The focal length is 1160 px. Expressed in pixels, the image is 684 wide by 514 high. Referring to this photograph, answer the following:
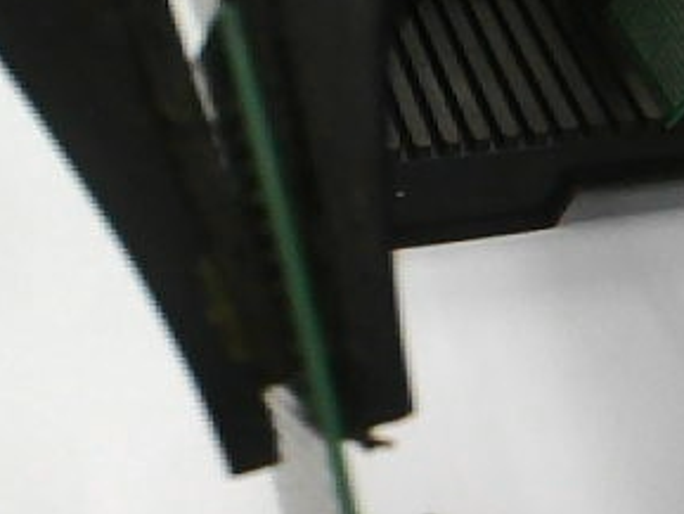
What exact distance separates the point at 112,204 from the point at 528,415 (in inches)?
10.49

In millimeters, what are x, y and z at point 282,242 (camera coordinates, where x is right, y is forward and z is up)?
(-5, 93, 1)

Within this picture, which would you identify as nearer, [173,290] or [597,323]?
[173,290]

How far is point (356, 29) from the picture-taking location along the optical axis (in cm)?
9.2

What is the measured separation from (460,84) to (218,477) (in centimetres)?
14.7

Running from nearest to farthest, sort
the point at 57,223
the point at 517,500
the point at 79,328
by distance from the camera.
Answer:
the point at 517,500, the point at 79,328, the point at 57,223

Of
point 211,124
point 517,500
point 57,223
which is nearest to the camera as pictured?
point 211,124

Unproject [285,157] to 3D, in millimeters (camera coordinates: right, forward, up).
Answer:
(-5, 96, 8)

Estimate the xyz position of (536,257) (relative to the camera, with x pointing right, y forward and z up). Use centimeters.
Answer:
(6.3, 37.9, 0.0)

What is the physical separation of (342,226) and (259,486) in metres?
0.23

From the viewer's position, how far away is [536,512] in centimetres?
32.4

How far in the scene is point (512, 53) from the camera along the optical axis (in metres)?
0.39

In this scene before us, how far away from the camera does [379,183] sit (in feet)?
0.31

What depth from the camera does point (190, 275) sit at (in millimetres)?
93

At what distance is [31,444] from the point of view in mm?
322

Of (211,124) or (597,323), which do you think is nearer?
(211,124)

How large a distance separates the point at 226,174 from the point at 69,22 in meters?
0.02

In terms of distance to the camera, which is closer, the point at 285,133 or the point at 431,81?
the point at 285,133

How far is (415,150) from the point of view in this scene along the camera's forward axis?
1.165 feet

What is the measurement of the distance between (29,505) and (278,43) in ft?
0.81

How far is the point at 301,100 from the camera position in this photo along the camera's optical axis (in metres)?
0.09

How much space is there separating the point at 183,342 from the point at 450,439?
0.25 m

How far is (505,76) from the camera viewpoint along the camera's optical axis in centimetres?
38.0
